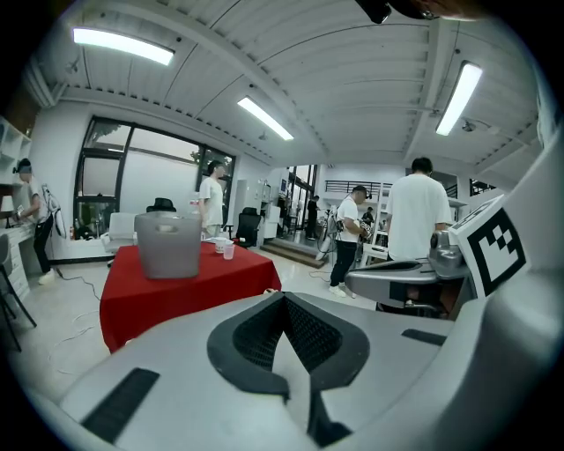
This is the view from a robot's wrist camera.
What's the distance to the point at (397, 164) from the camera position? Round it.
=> 2.28 metres
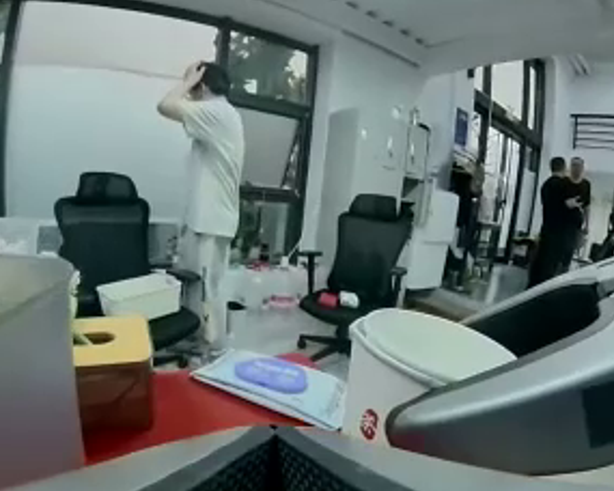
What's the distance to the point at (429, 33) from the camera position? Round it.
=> 2.96 metres
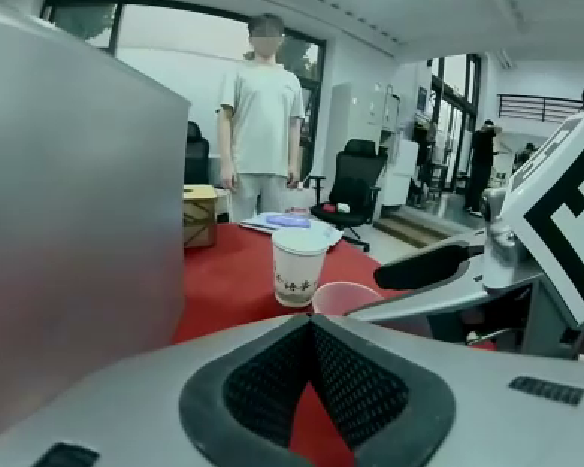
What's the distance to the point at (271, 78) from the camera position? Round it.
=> 1.02 metres
